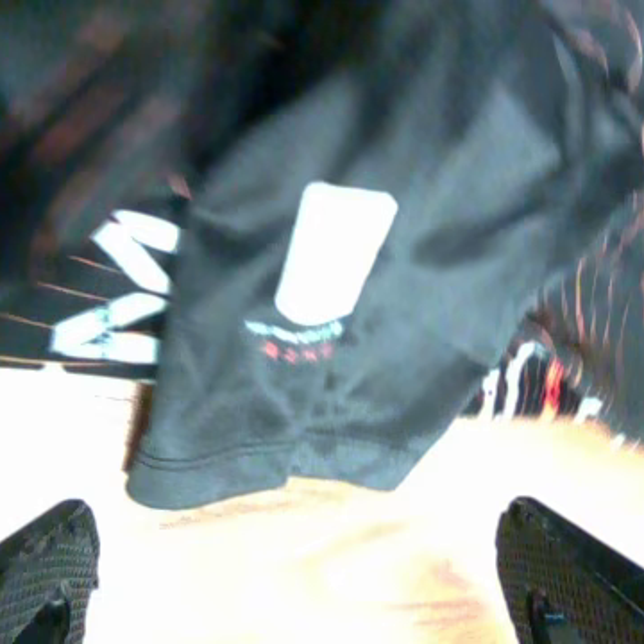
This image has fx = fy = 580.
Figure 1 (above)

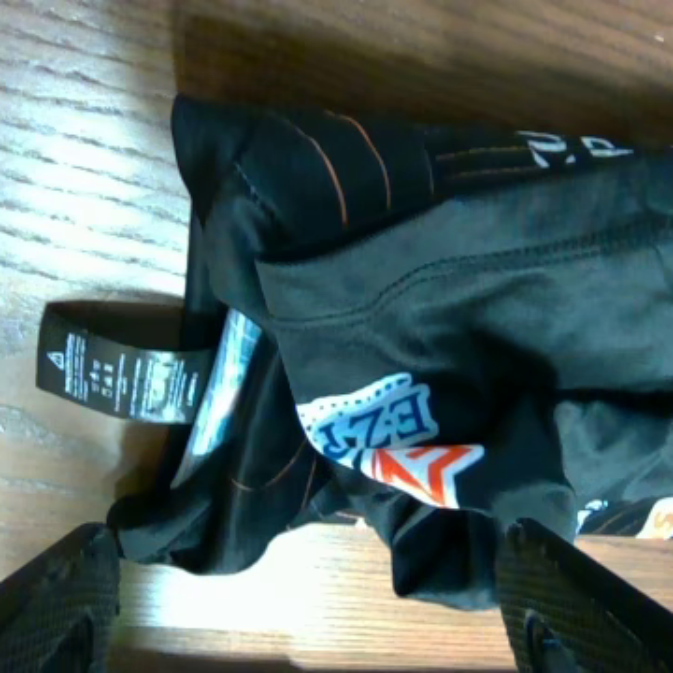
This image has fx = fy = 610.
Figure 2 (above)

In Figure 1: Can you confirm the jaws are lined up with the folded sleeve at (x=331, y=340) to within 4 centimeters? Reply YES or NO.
YES
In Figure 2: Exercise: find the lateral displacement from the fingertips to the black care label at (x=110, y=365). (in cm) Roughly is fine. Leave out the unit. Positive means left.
+5
